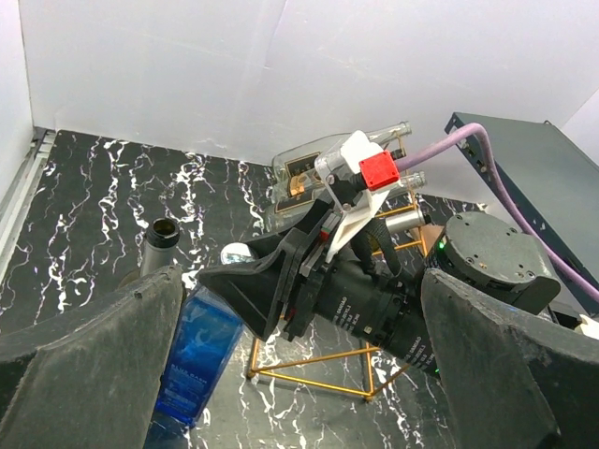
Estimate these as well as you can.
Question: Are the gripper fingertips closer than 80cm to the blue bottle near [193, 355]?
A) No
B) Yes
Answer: B

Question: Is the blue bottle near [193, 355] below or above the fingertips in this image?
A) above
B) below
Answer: B

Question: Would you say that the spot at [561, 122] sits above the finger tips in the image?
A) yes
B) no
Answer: A

